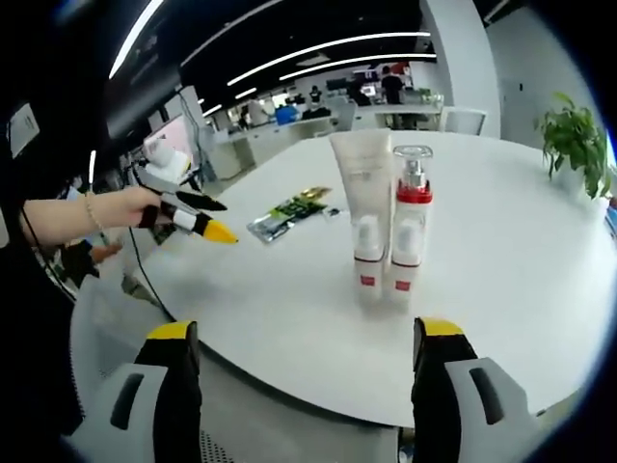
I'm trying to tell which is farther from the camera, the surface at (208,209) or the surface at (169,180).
surface at (208,209)
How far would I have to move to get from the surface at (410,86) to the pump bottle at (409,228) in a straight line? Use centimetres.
478.2
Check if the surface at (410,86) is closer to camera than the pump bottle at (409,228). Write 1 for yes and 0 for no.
0
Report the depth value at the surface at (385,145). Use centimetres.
17.1
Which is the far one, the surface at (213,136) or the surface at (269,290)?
surface at (213,136)
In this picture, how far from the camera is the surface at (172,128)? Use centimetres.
62.4
